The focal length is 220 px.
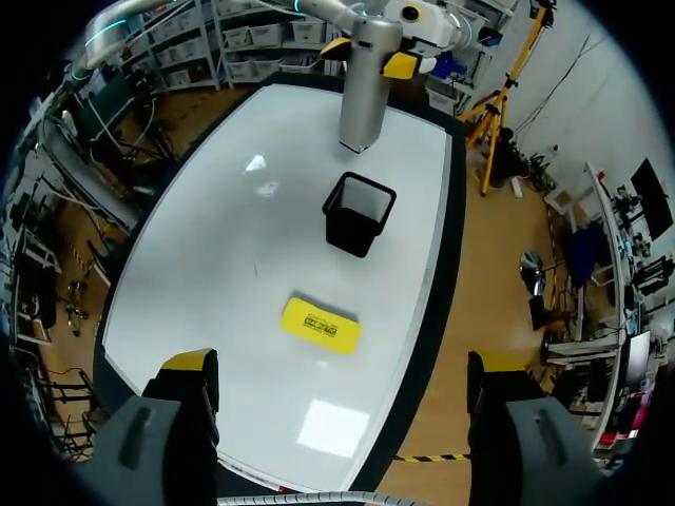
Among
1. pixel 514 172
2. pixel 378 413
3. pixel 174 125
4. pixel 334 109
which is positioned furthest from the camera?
pixel 174 125

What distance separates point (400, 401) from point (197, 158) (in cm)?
64.6

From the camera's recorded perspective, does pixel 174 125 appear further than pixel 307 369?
Yes

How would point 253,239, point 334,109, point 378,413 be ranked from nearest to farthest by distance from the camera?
point 378,413, point 253,239, point 334,109

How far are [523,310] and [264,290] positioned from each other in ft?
5.501

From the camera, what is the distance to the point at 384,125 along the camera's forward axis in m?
0.475

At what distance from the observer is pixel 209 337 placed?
294 millimetres

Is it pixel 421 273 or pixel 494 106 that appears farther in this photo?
pixel 494 106

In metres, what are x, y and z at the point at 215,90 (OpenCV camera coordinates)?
(-1.473, -1.945, 1.698)

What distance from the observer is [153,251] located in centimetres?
32.9

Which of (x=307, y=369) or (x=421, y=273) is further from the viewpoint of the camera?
(x=421, y=273)

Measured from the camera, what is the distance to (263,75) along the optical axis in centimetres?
151.2

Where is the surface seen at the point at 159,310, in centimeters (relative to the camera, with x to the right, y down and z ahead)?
(-33.5, 9.6, 29.6)

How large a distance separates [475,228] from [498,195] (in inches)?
19.98

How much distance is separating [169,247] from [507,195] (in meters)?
2.173

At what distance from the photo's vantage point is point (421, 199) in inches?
16.05

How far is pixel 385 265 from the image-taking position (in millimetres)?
358

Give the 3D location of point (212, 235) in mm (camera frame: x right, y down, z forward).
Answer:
(-235, -41, 351)

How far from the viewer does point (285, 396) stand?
27.8cm

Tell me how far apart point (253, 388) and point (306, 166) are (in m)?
0.410

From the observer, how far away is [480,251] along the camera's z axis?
4.222ft

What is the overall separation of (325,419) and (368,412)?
0.066 m

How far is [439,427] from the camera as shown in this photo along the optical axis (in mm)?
912
